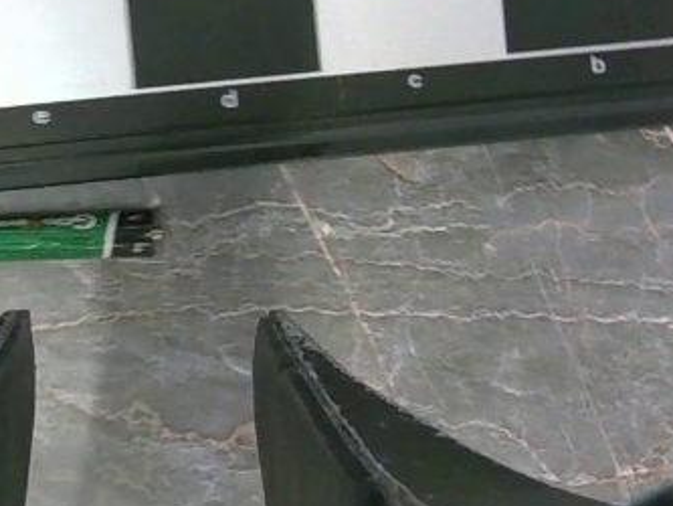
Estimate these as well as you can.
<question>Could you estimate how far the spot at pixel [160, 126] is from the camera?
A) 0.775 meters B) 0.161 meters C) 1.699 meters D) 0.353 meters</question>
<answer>B</answer>
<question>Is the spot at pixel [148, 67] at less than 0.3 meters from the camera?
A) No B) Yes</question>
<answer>B</answer>
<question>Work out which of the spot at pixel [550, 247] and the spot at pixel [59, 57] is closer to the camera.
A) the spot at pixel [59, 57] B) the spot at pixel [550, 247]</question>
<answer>A</answer>
